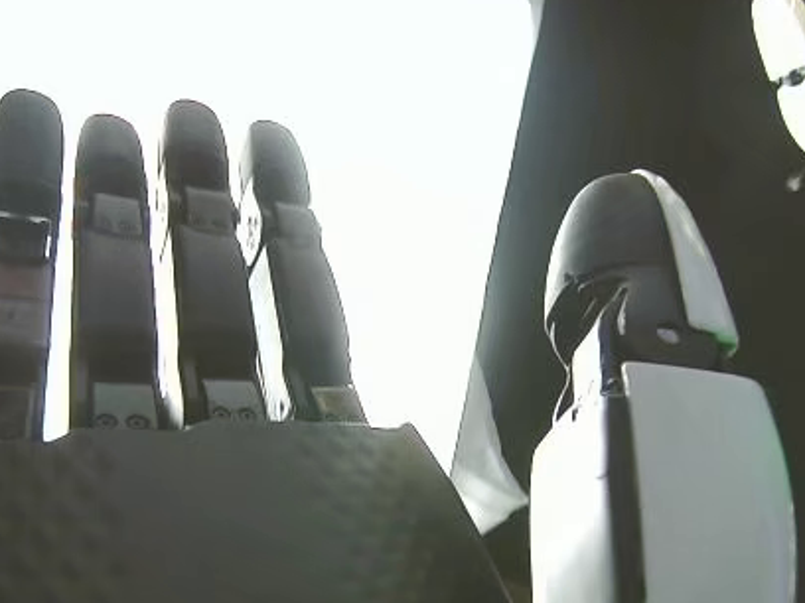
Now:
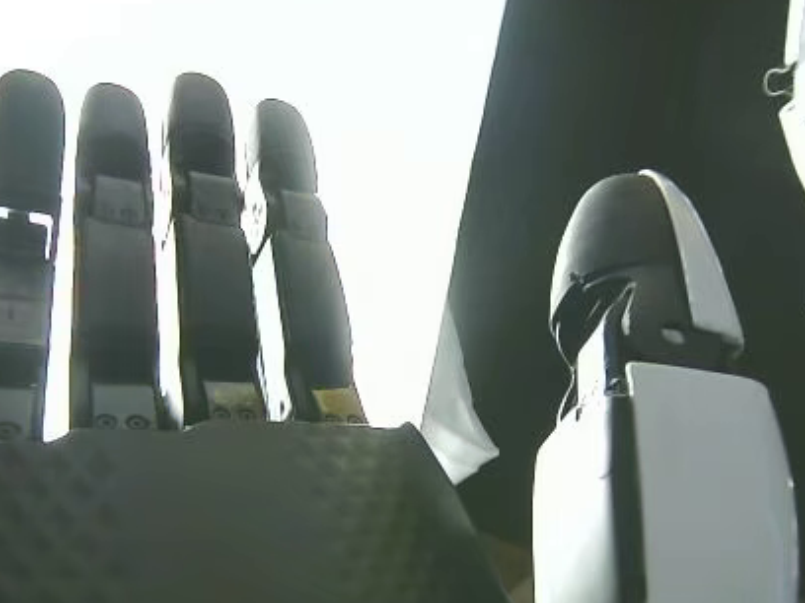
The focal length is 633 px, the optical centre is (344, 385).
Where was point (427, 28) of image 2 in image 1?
[455, 96]
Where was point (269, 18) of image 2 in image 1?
[309, 91]
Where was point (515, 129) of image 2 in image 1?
[540, 187]
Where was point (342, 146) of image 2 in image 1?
[375, 207]
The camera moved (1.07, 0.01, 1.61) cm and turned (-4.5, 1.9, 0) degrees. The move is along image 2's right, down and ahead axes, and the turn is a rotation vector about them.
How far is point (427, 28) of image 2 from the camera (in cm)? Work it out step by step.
In image 1: (455, 96)
Lens distortion: too large to triangulate
Depth by eye: about 52.7 cm
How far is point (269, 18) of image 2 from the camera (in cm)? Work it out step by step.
In image 1: (309, 91)
Lens distortion: too large to triangulate
Depth by eye: about 44.3 cm
